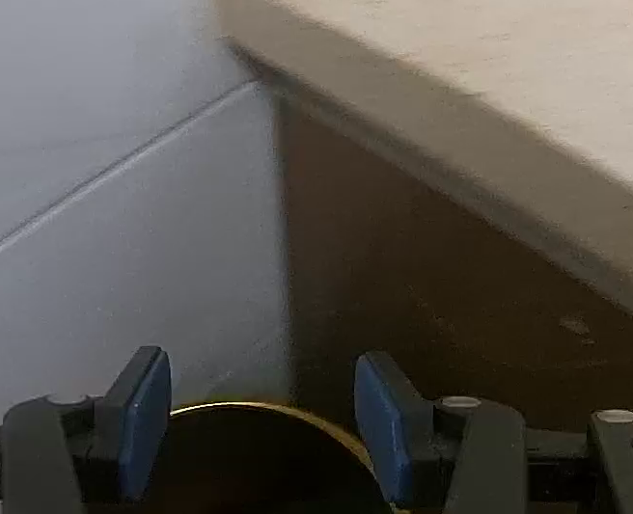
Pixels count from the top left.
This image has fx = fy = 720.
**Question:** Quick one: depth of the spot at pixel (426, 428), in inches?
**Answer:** ~4.1 in

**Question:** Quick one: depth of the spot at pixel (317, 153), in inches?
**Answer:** ~15.9 in

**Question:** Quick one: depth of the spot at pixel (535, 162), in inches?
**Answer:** ~10.0 in

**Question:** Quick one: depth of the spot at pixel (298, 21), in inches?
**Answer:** ~11.9 in

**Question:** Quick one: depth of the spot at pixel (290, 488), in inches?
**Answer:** ~22.1 in

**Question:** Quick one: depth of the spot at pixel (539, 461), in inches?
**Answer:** ~3.7 in

